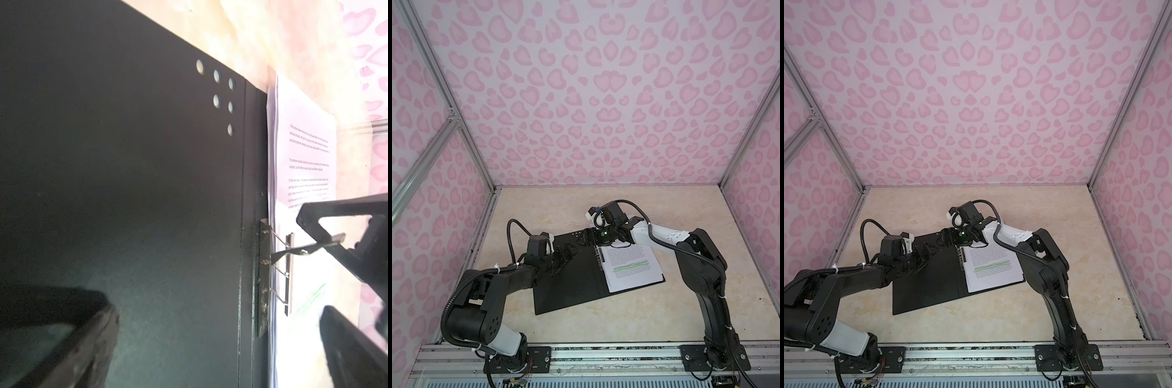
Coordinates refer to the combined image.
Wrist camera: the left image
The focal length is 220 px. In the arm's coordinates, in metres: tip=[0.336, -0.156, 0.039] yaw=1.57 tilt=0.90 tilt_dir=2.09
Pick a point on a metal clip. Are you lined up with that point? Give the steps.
Metal clip: pixel (279, 269)
Where the gripper would land if lowered straight down: (166, 291)
Error right in the picture ≈ 0.130 m
Error up in the picture ≈ -0.027 m, after correcting for the viewing angle (in raw pixels, the point is above the landing spot)
Picture right, in the arm's axes = (cos(yaw), sin(yaw)) = (cos(1.57), sin(1.57)) = (0.001, 1.000)
Picture up, in the arm's axes = (-sin(yaw), cos(yaw)) = (-1.000, 0.001)
Move = error right · picture right + error up · picture up = 0.130 · (0.001, 1.000) + (-0.027) · (-1.000, 0.001) = (0.027, 0.130) m
Goal = tip + move = (0.336, -0.156) + (0.027, 0.130) = (0.363, -0.026) m
Distance to move = √(0.027² + 0.130²) = 0.133 m
Lined up (within 0.02 m)? 0.133 ≥ 0.02, so no
